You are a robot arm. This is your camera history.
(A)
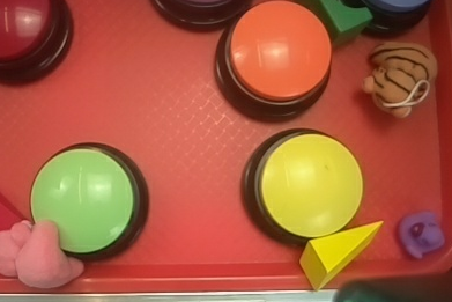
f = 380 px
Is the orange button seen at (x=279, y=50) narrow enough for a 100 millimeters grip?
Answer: yes
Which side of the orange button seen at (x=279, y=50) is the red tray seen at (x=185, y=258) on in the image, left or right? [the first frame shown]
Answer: left
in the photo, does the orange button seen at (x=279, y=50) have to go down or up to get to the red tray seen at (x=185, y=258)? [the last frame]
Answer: down
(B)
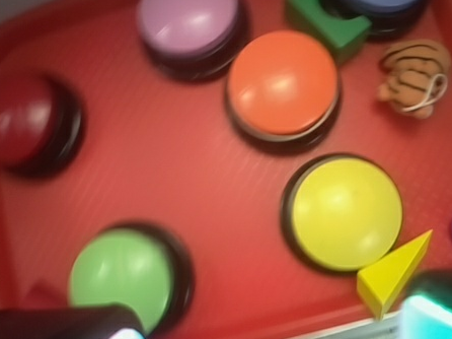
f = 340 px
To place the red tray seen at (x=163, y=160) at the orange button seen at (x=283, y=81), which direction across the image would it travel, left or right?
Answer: right
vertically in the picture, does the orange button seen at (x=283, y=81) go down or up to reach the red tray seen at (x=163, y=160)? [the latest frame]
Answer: down
